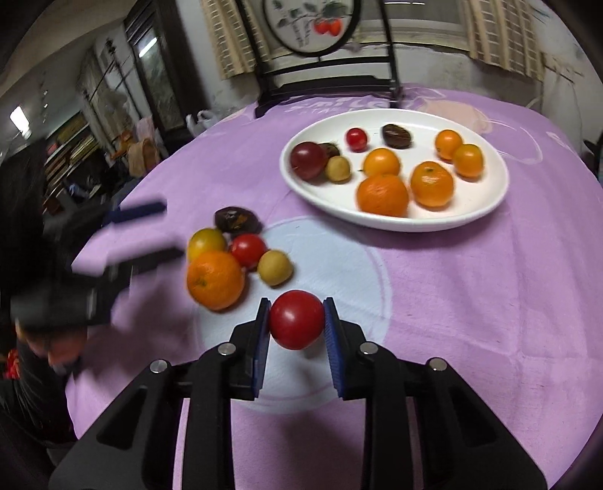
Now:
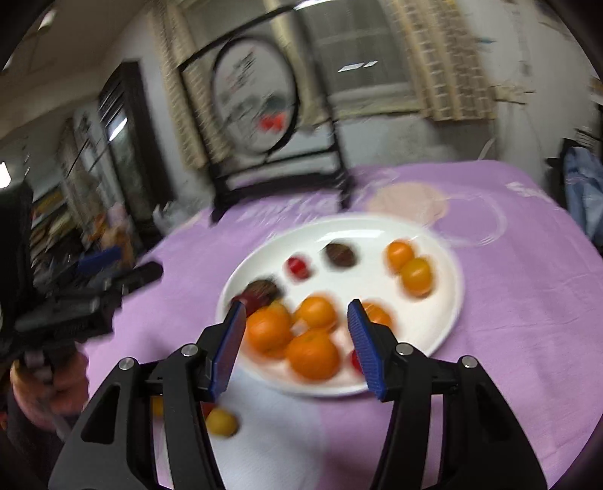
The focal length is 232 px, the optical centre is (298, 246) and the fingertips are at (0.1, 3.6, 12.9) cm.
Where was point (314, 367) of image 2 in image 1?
[382, 203]
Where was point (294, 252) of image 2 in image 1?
[354, 127]
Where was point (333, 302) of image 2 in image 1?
[397, 157]
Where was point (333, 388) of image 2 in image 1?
[405, 219]
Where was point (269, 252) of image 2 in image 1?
[327, 126]
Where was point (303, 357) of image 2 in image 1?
[371, 194]
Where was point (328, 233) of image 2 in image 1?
[385, 119]
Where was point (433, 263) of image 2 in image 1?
[483, 155]
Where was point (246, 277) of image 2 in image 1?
[308, 139]
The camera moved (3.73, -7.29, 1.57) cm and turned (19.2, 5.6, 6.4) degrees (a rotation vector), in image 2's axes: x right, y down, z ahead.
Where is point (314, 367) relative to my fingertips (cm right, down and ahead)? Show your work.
Same point in image 1: (382, 203)
Lens distortion: too large to triangulate
Depth by eye ≈ 15.3 cm
Right of the camera ≈ 1.1 cm
Down from the camera ≈ 8.8 cm
From the fingertips = (right, down, depth) - fingertips = (1.1, 8.8, 15.3) - (0.1, 3.6, 12.9) = (1.0, 5.2, 2.4) cm
Between the fingers? no
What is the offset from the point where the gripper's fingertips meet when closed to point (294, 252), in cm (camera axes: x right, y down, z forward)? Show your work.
Same point in image 1: (354, 127)
Lens distortion: too large to triangulate
Depth by eye ≈ 33.2 cm
Right of the camera = (x - centre x) * depth / focal length = (294 - 298) * 33.2 / 232 = -0.6 cm
Down from the camera = (y - centre y) * depth / focal length = (252 - 246) * 33.2 / 232 = 0.9 cm
From the fingertips = (right, down, depth) - fingertips = (-0.6, 0.9, 33.2) - (0.1, 3.6, 12.9) = (-0.7, -2.7, 20.3) cm
Between the fingers? no
